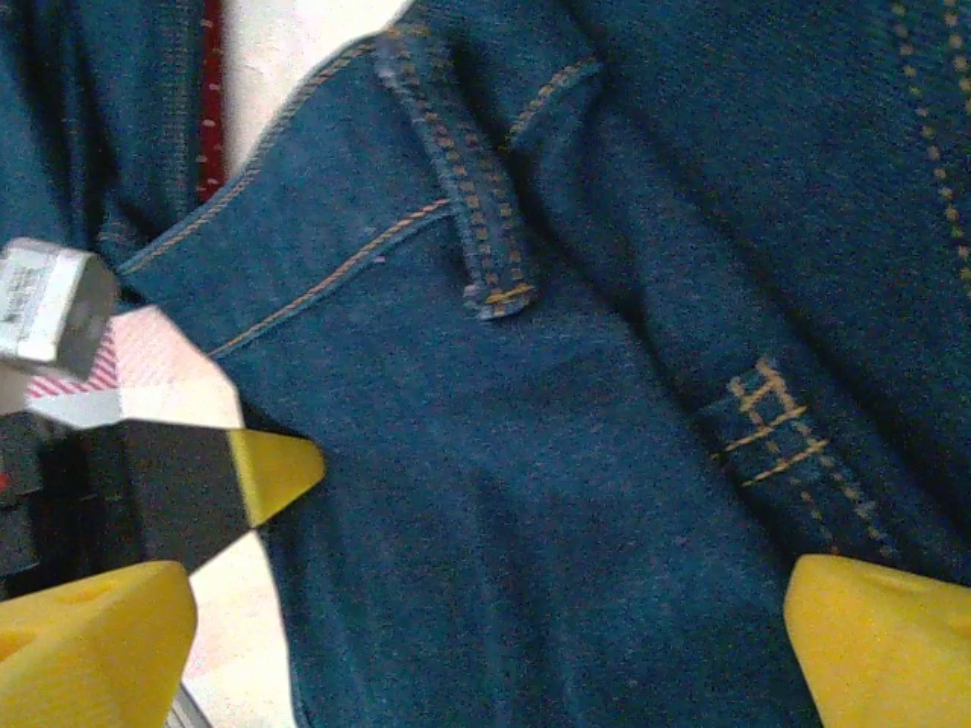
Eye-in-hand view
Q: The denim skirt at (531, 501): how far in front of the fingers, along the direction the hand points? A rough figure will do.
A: 5 cm.
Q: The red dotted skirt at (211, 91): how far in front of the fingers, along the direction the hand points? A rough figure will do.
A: 25 cm.
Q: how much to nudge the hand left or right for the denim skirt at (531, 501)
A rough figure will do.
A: 1 cm right.
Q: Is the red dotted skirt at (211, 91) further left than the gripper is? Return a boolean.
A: True
